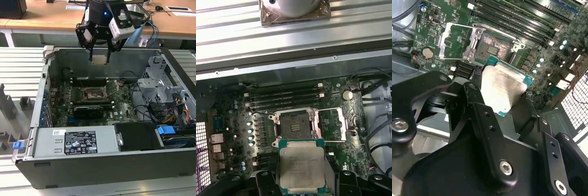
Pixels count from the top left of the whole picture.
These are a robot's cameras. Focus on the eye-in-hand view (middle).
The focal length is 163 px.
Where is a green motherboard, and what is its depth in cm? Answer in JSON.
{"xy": [239, 123], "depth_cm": 33.2}
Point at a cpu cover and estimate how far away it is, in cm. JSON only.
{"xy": [337, 124], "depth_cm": 32.8}
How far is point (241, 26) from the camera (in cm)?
37.4
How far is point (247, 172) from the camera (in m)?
0.324
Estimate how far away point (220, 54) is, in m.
0.366
